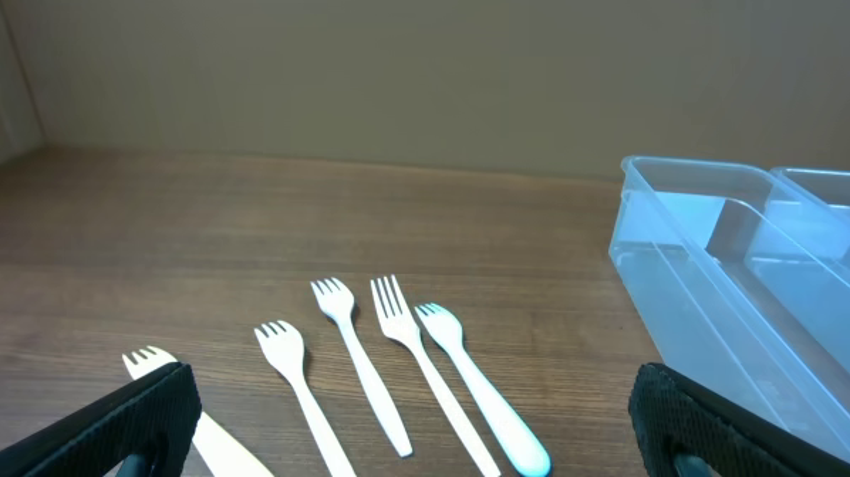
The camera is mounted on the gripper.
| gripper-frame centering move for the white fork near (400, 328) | left: 14 mm, down: 152 mm |
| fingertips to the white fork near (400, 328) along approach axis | 206 mm |
